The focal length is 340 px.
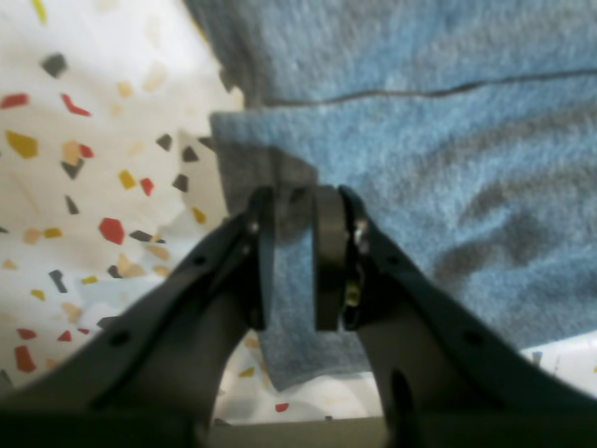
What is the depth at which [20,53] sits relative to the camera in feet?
0.428

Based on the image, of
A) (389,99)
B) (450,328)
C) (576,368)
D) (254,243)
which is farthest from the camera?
(576,368)

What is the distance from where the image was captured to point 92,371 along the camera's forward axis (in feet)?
0.182

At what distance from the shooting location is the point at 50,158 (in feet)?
0.495

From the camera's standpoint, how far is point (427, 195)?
14.3cm

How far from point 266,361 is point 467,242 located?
0.385ft

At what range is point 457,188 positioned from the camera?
0.460 feet

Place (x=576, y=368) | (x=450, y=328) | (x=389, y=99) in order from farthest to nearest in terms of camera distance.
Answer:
1. (x=576, y=368)
2. (x=389, y=99)
3. (x=450, y=328)

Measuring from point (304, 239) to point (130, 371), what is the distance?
9.3 cm

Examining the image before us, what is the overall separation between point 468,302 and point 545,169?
6.9cm

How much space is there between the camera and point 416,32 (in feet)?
0.381

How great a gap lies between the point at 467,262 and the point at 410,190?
43 millimetres

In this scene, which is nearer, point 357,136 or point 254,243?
point 254,243

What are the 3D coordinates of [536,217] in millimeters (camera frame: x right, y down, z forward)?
(96, -3, 135)

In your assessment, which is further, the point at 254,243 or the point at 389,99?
the point at 389,99

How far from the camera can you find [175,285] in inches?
2.99

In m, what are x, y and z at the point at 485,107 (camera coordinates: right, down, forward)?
(0.071, -0.044, 0.127)

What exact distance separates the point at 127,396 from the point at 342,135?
0.358 ft

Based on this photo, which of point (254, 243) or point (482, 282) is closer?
point (254, 243)

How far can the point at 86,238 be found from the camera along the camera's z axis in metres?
0.170

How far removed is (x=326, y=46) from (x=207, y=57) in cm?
4.4

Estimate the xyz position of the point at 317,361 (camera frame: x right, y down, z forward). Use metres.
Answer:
(0.010, 0.074, 0.182)

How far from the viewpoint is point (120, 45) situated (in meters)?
0.126
